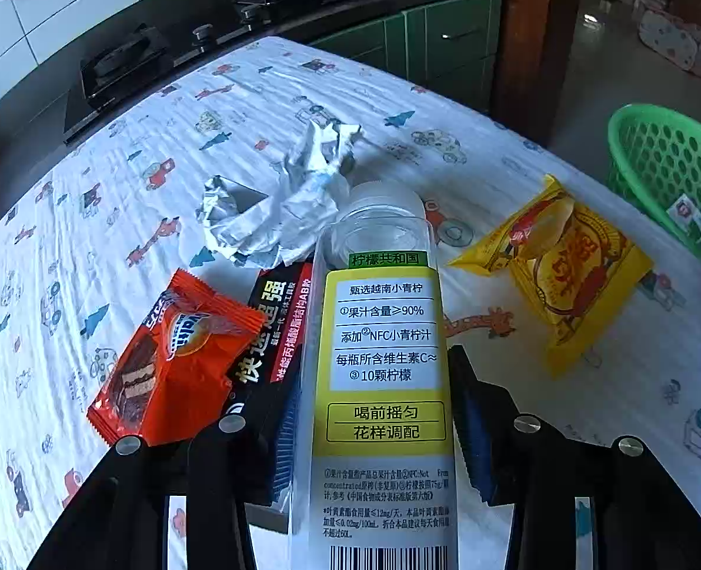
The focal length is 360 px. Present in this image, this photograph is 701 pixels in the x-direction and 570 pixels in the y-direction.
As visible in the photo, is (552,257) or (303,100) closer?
(552,257)

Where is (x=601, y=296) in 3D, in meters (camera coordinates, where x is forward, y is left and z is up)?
(0.147, -0.122, -0.008)

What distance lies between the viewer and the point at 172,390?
139 millimetres

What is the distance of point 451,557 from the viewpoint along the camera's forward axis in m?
0.07

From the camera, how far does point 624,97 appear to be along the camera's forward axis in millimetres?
1550

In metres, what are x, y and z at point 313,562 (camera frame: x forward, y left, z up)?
(0.070, 0.011, -0.068)

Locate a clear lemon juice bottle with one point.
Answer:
[384, 400]

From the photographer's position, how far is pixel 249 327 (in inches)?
6.27

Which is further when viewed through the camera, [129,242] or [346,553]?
[129,242]

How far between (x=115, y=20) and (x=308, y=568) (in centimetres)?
111.3

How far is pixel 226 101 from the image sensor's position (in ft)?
1.12

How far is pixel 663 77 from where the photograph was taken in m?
1.71

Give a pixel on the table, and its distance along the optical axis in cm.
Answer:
(84, 236), 26.2 cm

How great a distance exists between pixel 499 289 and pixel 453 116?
167 millimetres

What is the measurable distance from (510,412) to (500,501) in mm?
25

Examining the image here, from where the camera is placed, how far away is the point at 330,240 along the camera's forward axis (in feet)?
0.41

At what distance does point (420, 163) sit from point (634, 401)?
0.677 ft

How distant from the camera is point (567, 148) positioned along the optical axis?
4.375ft

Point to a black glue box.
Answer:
(275,336)

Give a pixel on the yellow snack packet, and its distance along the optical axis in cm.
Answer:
(566,271), 14.2 cm

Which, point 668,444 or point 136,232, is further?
point 136,232

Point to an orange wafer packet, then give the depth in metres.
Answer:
(172, 359), 0.144 metres
